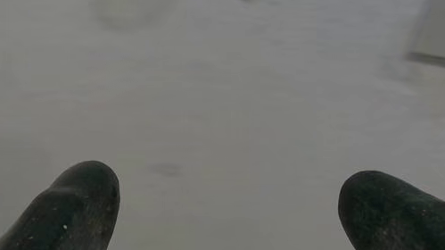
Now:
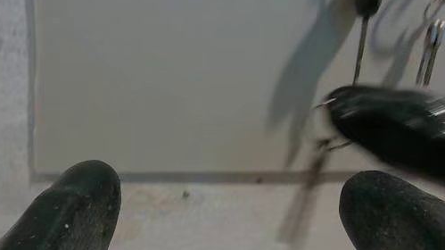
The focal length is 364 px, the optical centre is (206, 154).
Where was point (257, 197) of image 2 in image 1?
out of view
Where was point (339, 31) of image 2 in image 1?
out of view
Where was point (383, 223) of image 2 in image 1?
on the gripper
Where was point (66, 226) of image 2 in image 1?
on the gripper
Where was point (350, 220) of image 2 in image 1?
on the gripper
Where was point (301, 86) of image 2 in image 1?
out of view
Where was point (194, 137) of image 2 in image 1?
out of view
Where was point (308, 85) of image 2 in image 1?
out of view
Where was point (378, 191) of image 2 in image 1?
on the gripper
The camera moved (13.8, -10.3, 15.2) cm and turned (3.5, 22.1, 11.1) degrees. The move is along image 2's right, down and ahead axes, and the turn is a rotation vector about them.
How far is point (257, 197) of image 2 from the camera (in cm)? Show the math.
Match in image 1: out of view, so can't triangulate
Depth ≈ 26.2 cm
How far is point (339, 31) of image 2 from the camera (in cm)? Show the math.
Match in image 1: out of view, so can't triangulate
Depth ≈ 22.5 cm
